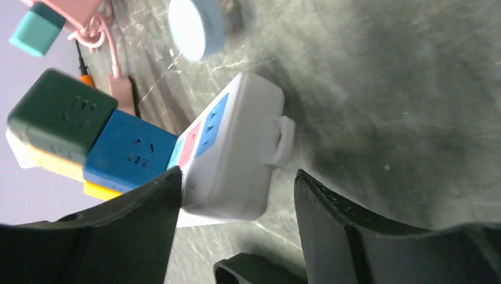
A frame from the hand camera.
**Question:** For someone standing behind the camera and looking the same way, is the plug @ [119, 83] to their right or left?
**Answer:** Left.

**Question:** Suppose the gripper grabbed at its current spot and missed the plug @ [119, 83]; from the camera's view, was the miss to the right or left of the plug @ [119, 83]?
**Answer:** Right.

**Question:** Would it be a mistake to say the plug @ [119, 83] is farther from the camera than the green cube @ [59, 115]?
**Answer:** No.

